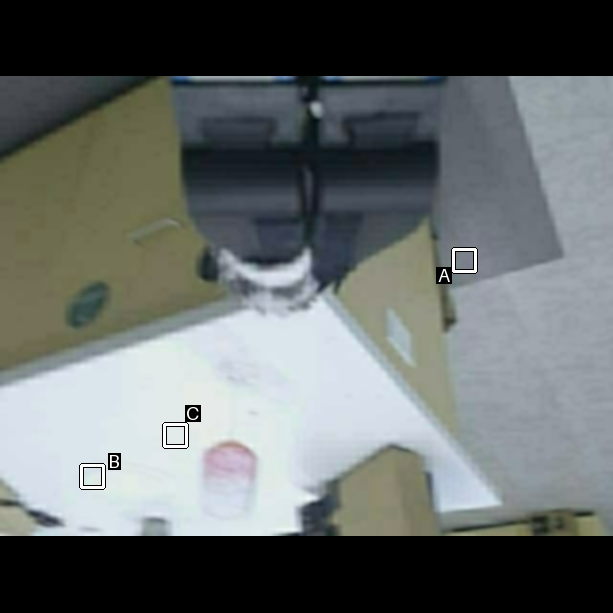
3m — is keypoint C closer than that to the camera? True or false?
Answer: true
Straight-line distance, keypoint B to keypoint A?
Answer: about 1.33m
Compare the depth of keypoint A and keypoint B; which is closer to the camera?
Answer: keypoint B
